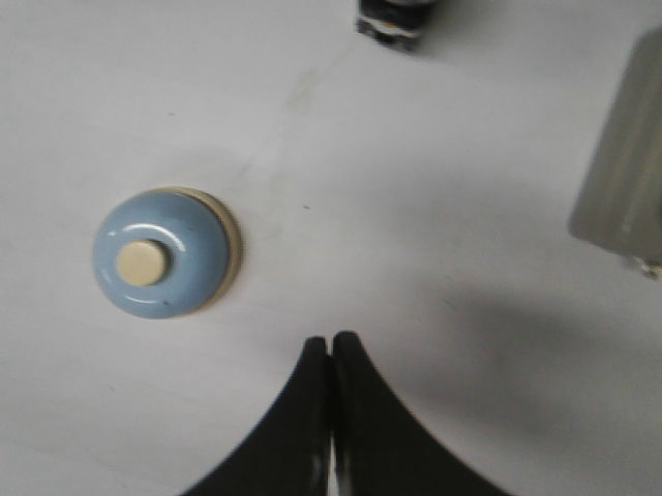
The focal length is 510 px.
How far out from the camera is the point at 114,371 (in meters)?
0.260

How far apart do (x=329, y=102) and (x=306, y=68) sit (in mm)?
20

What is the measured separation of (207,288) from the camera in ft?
0.761

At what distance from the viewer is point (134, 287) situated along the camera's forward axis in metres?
0.220

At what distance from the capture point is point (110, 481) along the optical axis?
0.264 meters

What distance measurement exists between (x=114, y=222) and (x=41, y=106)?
0.270 ft

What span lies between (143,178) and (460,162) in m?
0.156

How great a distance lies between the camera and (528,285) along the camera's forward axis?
0.252 m

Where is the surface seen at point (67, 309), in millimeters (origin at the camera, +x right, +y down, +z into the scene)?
(-131, 37, 258)

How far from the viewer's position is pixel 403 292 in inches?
10.00

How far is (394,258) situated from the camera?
0.253 metres

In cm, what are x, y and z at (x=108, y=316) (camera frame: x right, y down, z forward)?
(-11.0, 4.1, 25.8)

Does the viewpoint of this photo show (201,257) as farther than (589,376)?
No

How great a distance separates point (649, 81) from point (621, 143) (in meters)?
0.027

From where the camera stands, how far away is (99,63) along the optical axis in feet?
0.817

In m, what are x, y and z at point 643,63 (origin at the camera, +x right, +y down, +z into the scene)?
(0.137, -0.075, 0.223)

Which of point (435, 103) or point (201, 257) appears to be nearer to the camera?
point (201, 257)

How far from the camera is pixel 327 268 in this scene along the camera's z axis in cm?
25.4

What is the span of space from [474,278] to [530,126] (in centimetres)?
7.8

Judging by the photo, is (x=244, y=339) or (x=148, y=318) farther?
(x=244, y=339)
